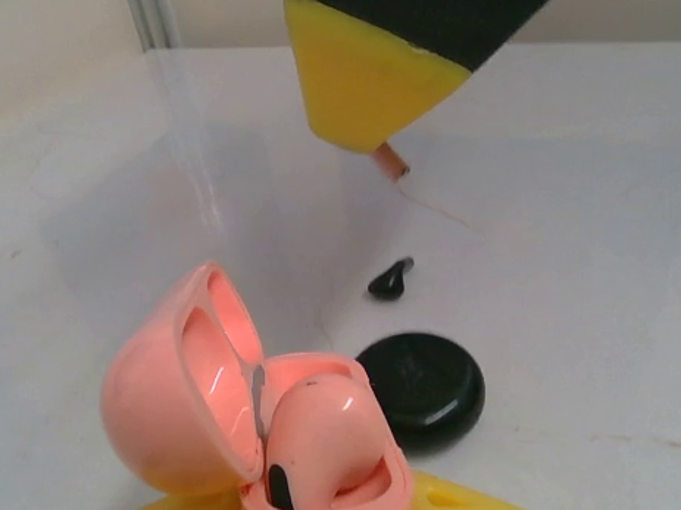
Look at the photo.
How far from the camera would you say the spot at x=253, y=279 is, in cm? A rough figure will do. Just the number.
29
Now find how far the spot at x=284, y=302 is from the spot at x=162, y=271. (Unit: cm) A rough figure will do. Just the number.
8
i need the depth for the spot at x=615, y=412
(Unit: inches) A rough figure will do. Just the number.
8
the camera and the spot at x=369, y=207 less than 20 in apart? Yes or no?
Yes.
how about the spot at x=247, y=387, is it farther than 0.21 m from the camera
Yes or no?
No.
